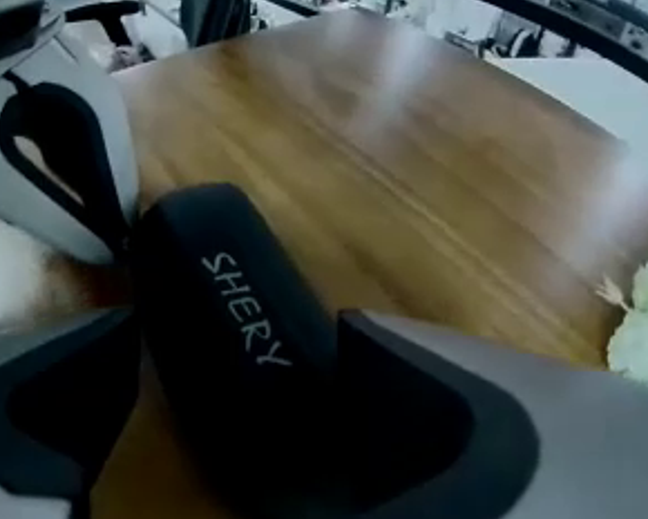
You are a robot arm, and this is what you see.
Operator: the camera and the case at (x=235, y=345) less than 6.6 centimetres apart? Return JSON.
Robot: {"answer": false}
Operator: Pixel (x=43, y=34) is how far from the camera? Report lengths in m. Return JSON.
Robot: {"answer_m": 0.092}
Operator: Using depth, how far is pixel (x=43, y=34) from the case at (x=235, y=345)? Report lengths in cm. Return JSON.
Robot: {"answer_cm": 15.4}
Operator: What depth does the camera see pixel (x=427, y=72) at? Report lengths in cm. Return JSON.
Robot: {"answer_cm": 33.1}
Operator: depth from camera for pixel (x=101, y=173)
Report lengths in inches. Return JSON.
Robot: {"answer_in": 5.3}
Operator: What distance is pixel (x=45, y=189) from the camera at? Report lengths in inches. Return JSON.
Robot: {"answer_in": 4.5}
